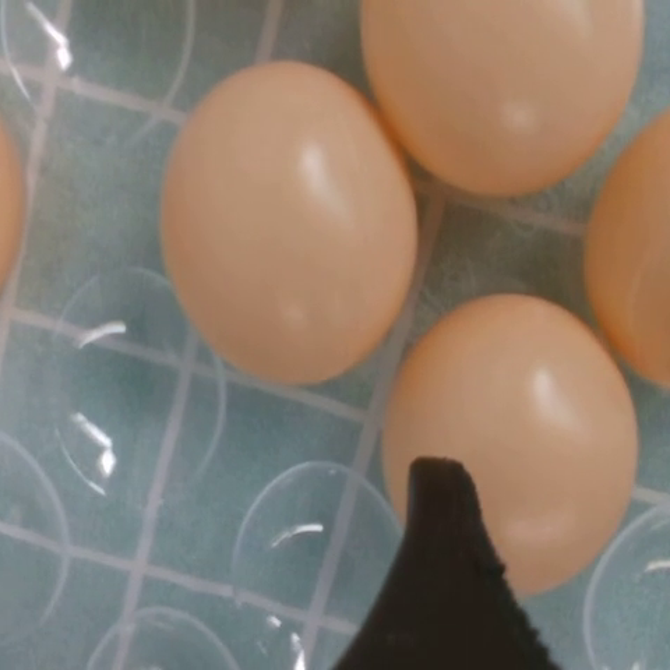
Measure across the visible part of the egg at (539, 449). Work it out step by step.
True size ≈ 4.2 cm
Edge pixels: (402, 365), (627, 504)
Size in the image = sqrt((627 - 402)^2 + (504 - 365)^2) = 264 px
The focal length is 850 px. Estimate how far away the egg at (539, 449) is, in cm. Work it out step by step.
Distance from the camera = focal length * true size / size in the image = 850 * 4.2 / 264 = 13.5 cm
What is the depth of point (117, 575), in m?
0.186
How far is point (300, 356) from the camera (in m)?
0.132
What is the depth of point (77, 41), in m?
0.163
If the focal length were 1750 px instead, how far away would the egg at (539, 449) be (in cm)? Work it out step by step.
Distance from the camera = focal length * true size / size in the image = 1750 * 4.2 / 264 = 27.8 cm
